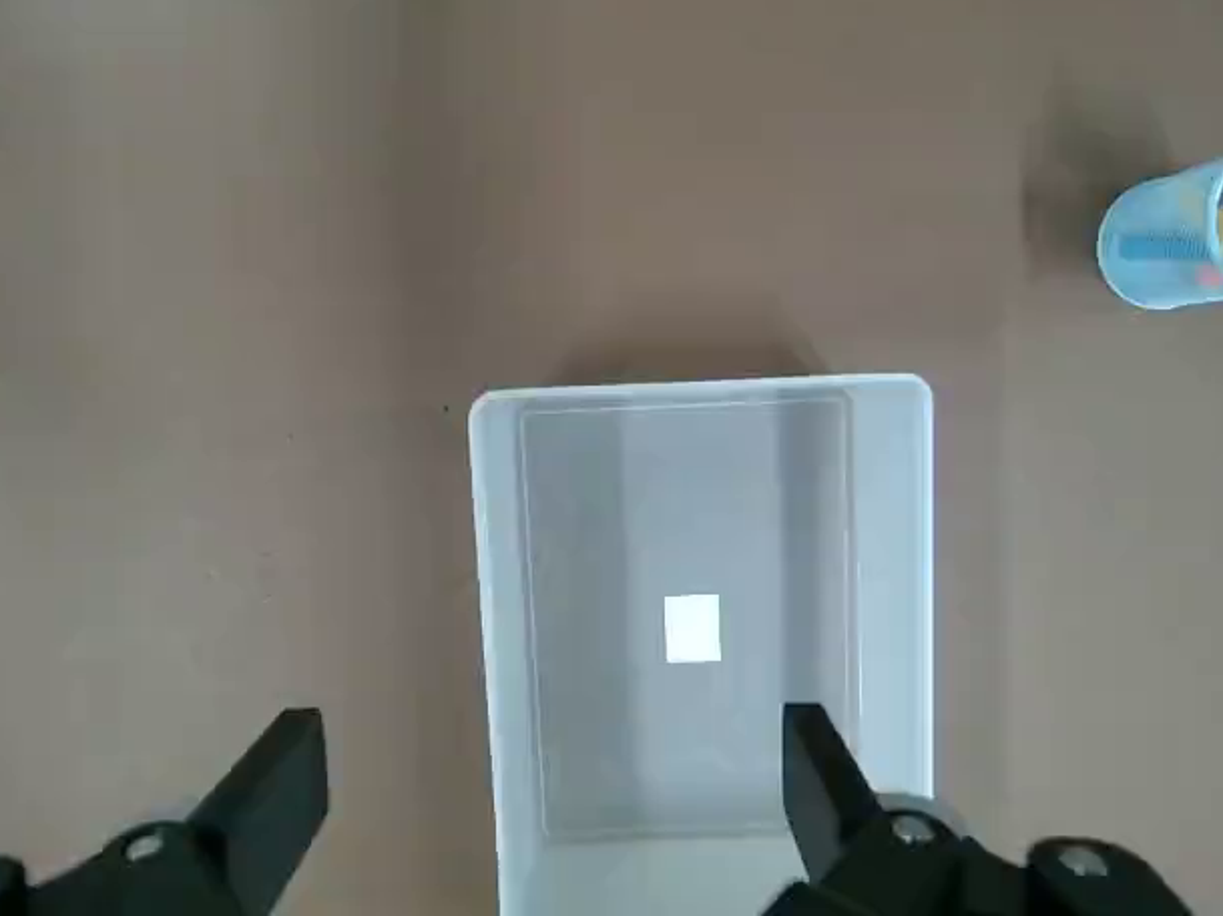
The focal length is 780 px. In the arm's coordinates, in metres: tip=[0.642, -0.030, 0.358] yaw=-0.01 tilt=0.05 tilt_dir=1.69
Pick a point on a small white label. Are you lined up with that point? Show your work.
Small white label: pixel (691, 615)
Where the gripper would land: (595, 487)
Offset right in the picture ~ 0.062 m
Offset up in the picture ~ -0.085 m
Picture right, in the arm's axes = (cos(yaw), sin(yaw)) = (cos(-0.01), sin(-0.01)) = (1.000, -0.010)
Picture up, in the arm's axes = (-sin(yaw), cos(yaw)) = (0.010, 1.000)
Move = offset right * picture right + offset up * picture up = 0.062 * (1.000, -0.010) + (-0.085) * (0.010, 1.000) = (0.061, -0.086) m
Goal = tip + move = (0.642, -0.030) + (0.061, -0.086) = (0.703, -0.116) m
Length of the move = sqrt(0.061**2 + (-0.086)**2) = 0.105 m
Lined up (within 0.02 m)? 0.105 >= 0.02, so no
